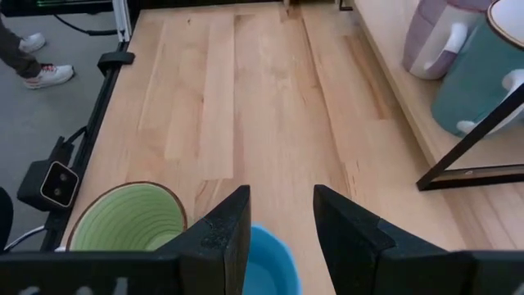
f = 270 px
Q: in the gripper frame, how should the end effector translate to align with the blue mug near column 485, row 77 (centimetres)?
Move 19.7 cm right and 3.3 cm up to align with the blue mug near column 485, row 77.

Should the TCP slide left or right to align with the white handle near column 437, row 66?
Going by the photo, right.

Which way, up or down in the wrist camera picture, should the jaws move so they point straight at the green mug near column 133, row 220?
Shift down, then it points at the green mug near column 133, row 220.

How far must I translate sideways so my jaws align with the green mug near column 133, row 220 (centimetres)?
Approximately 12.6 cm left.

Q: Based on the wrist camera image, which vertical direction must the end effector shift to point directly at the white handle near column 437, row 66?
Up.

Along the gripper's pointing direction, how far is the fingertip plane from the white handle near column 437, row 66 (centimetres)?
Around 23.5 cm to go.

